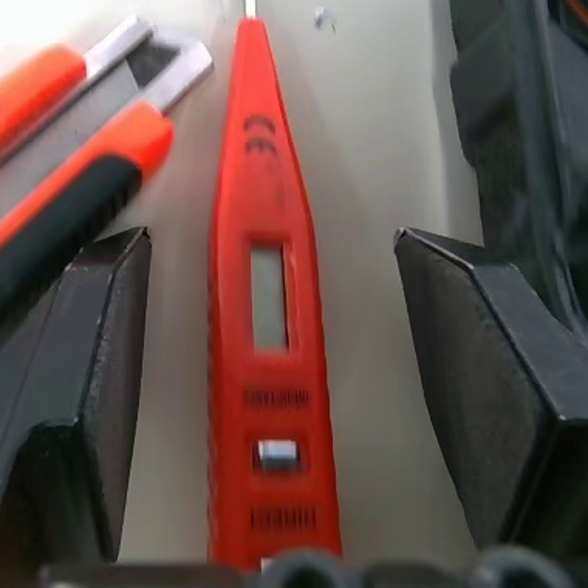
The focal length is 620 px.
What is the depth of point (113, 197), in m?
0.10
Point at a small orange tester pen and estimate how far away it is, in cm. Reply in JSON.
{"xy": [273, 471], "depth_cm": 8.0}
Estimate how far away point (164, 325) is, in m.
0.10
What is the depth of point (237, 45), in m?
0.12
